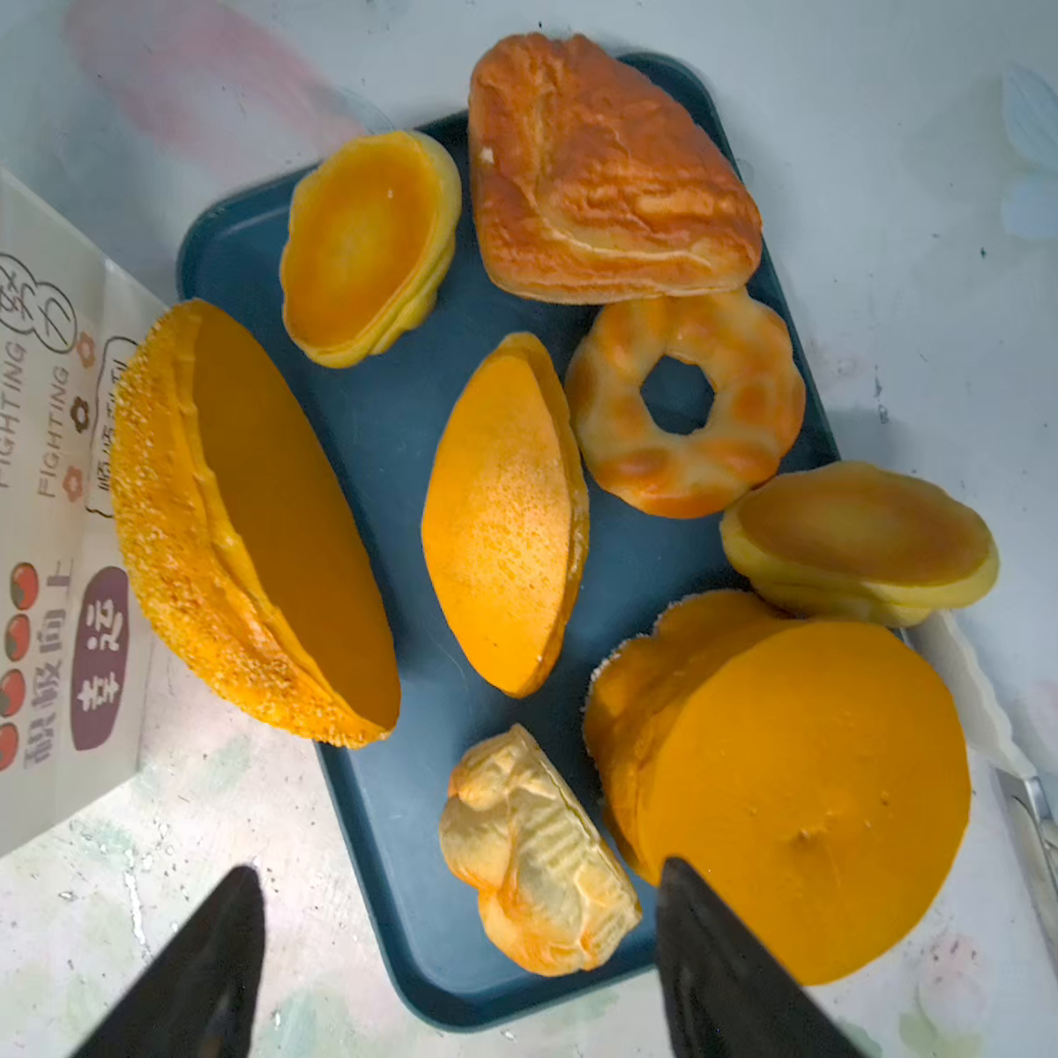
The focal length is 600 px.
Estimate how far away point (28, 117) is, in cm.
30.1
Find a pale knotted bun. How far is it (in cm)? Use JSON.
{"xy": [533, 852], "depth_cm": 20.2}
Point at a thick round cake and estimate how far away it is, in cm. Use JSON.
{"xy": [798, 796], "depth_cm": 19.7}
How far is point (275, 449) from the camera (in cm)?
23.7
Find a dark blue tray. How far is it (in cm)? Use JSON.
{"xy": [394, 413], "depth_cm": 28.9}
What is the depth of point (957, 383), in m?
0.30
